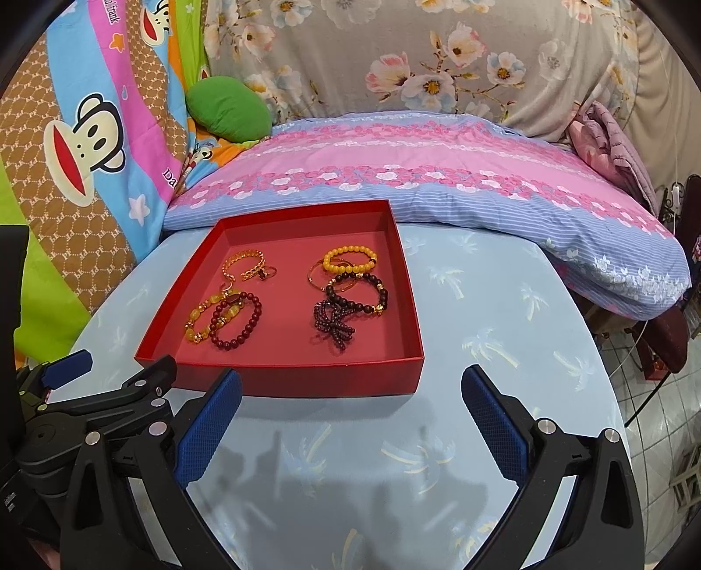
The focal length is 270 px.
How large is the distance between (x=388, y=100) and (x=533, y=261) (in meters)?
0.941

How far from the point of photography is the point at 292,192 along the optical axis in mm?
417

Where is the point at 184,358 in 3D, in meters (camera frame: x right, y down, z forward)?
(-0.171, 0.064, 0.234)

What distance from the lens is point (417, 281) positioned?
0.939 ft

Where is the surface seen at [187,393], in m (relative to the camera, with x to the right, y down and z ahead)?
(-0.152, 0.092, 0.207)

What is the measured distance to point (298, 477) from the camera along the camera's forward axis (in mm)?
156

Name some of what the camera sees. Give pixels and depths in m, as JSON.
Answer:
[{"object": "green cushion", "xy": [228, 109], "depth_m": 0.663}]

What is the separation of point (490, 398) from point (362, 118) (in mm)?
1076

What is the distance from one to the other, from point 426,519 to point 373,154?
0.628 m

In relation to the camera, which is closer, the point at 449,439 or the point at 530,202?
the point at 449,439

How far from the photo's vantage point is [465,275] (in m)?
0.287

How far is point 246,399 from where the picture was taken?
0.665 ft

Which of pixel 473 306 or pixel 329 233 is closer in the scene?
pixel 473 306

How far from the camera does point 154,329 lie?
0.685ft

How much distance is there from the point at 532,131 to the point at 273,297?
115.1 cm

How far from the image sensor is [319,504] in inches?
5.54

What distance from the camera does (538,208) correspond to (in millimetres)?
337

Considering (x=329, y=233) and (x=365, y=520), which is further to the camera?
(x=329, y=233)
